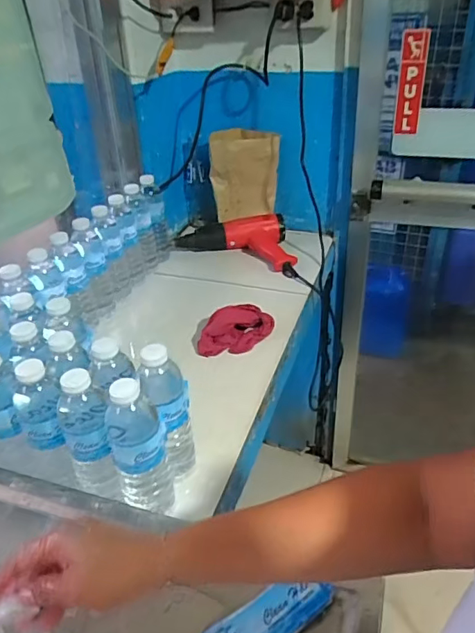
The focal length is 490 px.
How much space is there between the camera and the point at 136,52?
105.8 cm

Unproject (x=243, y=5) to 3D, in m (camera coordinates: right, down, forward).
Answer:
(0.012, -0.651, 1.023)

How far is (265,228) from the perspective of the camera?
118.0cm

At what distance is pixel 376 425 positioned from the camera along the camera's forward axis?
188.9cm

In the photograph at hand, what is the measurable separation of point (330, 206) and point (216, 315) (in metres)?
0.499

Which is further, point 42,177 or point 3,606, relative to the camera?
point 42,177

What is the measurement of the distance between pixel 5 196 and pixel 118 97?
409 mm

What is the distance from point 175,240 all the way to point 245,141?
0.286 meters

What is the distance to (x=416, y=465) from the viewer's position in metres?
0.397

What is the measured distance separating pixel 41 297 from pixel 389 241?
158.9cm

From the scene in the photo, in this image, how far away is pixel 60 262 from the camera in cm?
91.6

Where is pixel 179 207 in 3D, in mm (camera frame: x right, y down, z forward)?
(-153, -289, 1310)

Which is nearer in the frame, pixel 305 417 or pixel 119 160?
pixel 119 160

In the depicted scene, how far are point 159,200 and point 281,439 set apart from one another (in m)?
0.947

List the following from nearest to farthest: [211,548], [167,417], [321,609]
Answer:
[211,548] < [321,609] < [167,417]

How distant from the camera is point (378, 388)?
201.8 cm

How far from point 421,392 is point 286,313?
3.868 ft

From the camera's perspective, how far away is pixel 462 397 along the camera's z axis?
2.004 metres

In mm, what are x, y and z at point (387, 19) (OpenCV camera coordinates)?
(485, -957, 1570)

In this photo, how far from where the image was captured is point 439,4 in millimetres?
1627

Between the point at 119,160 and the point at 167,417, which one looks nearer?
the point at 167,417

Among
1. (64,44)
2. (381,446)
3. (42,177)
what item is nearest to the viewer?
(42,177)

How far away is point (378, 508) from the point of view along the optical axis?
38.4cm
